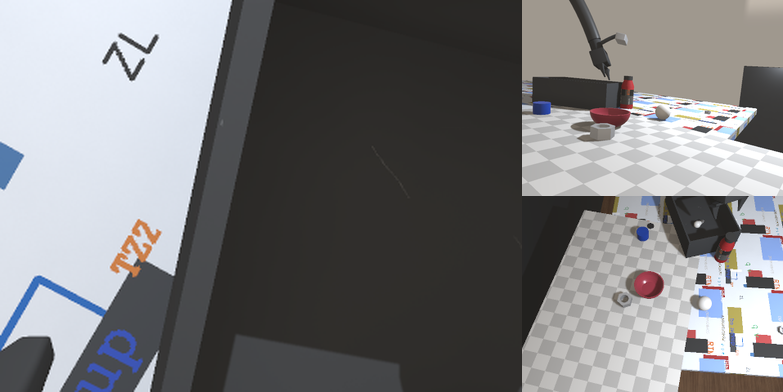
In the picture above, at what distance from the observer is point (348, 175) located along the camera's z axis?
0.22 m

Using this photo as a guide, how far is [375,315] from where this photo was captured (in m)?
0.23

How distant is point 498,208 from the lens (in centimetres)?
22.7

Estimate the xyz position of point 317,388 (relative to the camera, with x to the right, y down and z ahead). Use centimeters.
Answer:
(1.5, 5.1, 22.8)

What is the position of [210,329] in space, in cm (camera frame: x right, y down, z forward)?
(-1.3, 3.4, 22.4)

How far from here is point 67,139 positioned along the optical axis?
221 millimetres

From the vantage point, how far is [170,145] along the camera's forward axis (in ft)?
0.73

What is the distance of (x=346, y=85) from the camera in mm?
220

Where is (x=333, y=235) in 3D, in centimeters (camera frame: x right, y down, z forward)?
(1.9, 1.0, 22.4)

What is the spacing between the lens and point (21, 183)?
0.726 ft

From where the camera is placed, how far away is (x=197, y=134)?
0.22m

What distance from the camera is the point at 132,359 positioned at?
0.749 feet
